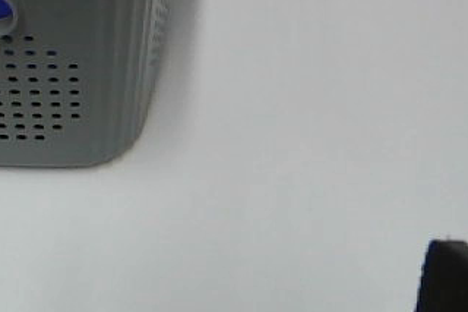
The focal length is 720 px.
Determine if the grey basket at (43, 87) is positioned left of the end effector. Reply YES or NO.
YES.
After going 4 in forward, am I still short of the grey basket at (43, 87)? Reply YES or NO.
YES.
